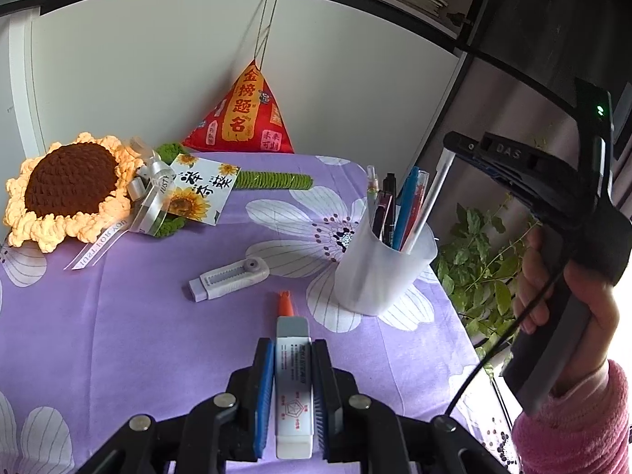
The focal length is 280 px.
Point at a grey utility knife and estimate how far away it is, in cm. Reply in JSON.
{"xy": [229, 280], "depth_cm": 25.2}
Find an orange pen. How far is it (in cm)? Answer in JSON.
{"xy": [284, 302], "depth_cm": 25.7}
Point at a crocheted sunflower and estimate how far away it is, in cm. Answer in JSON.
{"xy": [66, 190], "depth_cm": 21.1}
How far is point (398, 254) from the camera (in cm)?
20.8
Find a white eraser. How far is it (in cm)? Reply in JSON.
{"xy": [293, 389], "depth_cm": 10.7}
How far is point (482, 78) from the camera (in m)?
0.516
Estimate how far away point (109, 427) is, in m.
0.157
